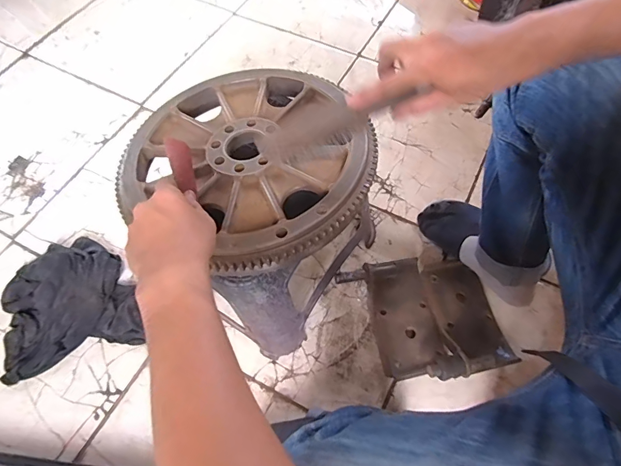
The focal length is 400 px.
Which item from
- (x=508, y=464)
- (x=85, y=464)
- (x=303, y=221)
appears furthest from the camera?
(x=85, y=464)

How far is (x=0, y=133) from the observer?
3.300ft

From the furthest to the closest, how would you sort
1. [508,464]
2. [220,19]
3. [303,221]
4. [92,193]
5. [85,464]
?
[220,19]
[92,193]
[85,464]
[303,221]
[508,464]

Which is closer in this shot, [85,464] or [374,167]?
[374,167]

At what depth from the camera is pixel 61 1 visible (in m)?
1.190

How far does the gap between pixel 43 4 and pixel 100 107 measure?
463mm

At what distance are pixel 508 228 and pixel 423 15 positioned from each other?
0.835 meters

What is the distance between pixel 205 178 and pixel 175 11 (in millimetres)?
928

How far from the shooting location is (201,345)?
10.17 inches

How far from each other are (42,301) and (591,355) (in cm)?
86.8

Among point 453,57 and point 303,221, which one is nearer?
point 453,57

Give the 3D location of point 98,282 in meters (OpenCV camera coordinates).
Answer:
(-0.390, 0.090, 0.781)

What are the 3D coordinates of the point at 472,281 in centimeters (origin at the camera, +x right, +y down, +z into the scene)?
(30.3, 8.9, 71.8)

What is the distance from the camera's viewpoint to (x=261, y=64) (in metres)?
1.044

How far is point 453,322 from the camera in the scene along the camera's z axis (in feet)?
2.266

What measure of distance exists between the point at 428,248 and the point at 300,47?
2.195ft

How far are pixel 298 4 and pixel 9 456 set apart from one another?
1208mm

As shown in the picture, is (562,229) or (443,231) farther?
(443,231)

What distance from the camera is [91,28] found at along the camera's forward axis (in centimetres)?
113.3

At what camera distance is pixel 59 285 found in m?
0.783

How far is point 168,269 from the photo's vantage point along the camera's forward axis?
297mm

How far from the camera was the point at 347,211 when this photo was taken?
17.20 inches

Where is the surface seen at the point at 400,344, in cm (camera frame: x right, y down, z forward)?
(15.9, 19.2, 69.1)
